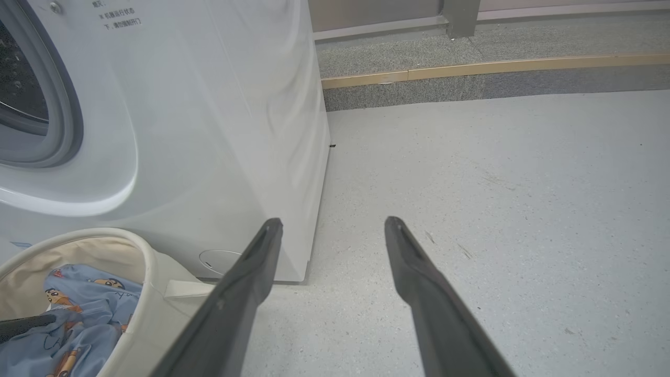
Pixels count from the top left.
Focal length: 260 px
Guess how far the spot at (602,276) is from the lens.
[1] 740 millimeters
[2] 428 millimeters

2

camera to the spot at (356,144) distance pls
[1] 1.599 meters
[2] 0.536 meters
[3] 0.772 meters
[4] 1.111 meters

3

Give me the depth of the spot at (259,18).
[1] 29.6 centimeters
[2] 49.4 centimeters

1

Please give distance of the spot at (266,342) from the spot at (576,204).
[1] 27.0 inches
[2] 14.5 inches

1

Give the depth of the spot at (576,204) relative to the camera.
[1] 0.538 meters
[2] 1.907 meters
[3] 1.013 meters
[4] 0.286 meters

1

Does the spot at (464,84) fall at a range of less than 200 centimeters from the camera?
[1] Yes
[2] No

1

